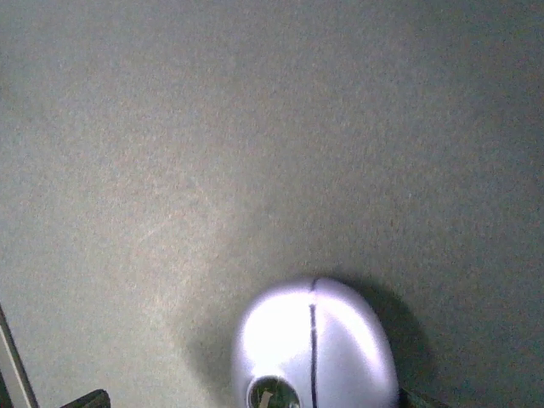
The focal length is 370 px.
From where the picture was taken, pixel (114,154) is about 0.149 m away.
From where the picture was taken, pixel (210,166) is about 0.139 m away.
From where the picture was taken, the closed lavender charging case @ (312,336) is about 0.104 m away.
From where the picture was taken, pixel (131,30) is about 0.153 m away.
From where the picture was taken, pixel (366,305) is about 0.112 m away.
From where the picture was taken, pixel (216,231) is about 0.136 m away.
